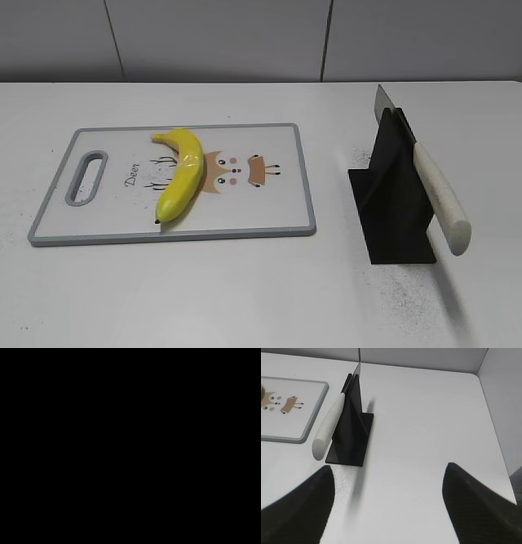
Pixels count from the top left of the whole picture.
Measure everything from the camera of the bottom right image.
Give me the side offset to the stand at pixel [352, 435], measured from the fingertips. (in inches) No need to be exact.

3 in left

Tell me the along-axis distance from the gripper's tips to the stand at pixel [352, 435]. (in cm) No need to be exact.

28 cm

